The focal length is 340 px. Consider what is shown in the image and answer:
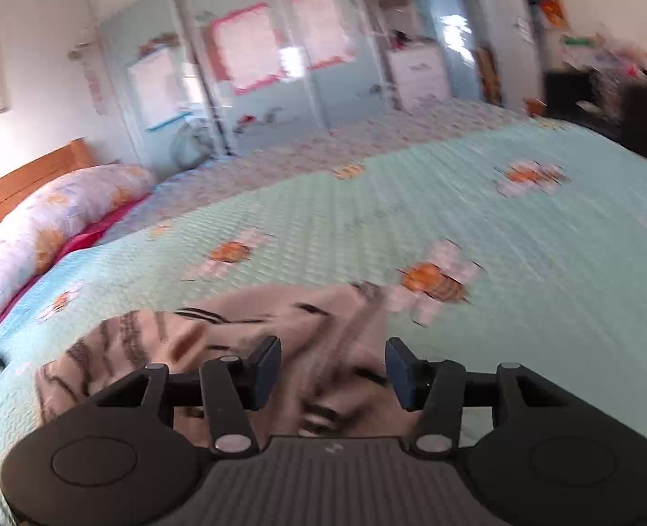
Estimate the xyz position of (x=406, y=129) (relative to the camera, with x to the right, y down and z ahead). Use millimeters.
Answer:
(259, -419, 999)

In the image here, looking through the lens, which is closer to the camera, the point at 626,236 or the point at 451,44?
the point at 626,236

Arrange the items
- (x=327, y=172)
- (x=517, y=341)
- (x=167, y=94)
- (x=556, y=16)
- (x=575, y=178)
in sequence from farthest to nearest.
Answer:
(x=167, y=94) → (x=556, y=16) → (x=327, y=172) → (x=575, y=178) → (x=517, y=341)

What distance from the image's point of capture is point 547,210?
375 mm

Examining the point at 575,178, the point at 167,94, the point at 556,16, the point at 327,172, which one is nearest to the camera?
the point at 575,178

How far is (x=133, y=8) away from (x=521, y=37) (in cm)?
291.4

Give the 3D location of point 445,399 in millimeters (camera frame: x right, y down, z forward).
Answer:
(28, 31, 71)

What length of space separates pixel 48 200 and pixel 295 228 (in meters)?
1.052

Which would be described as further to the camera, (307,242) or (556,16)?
(556,16)

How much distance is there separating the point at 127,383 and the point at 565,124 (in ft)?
3.199

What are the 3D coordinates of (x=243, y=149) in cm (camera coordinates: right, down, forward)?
(-57.8, -81.8, 233.1)

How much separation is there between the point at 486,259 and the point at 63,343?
2.307 ft

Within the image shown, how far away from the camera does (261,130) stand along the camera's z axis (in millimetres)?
2258

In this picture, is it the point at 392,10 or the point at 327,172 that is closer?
the point at 327,172

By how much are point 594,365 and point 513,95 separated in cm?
298.0

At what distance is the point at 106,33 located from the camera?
1824 mm

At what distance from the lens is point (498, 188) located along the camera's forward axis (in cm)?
47.2

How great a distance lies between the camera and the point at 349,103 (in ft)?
7.059

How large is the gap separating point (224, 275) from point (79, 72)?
2.416 m

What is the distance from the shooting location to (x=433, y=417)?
0.064 metres

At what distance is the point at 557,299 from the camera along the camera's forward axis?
0.828 feet

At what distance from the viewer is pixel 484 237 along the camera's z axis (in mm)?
374

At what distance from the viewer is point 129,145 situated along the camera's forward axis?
226.0 centimetres
